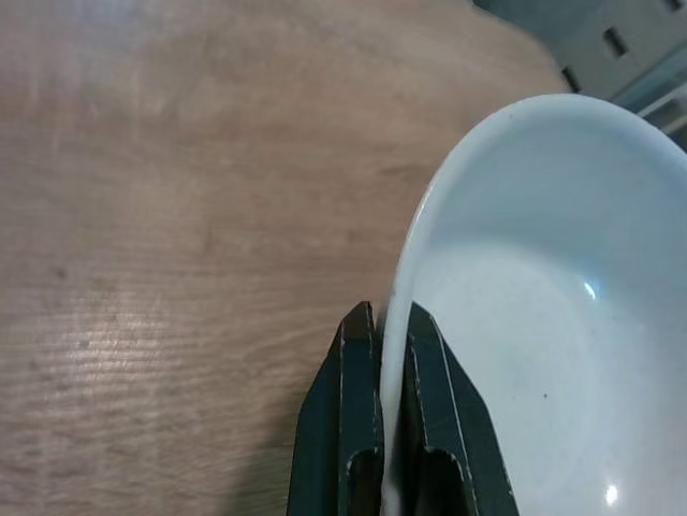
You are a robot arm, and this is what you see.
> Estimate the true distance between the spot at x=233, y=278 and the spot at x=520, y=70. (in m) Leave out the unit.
0.387
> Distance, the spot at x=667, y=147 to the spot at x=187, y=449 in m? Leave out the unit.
0.165
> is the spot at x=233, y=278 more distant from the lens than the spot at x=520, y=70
No
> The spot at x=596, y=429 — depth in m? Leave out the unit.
0.133
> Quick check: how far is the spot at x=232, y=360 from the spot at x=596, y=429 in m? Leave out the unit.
0.118
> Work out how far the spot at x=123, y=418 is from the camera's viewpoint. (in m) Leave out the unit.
0.128
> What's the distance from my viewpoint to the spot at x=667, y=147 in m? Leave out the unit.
0.123
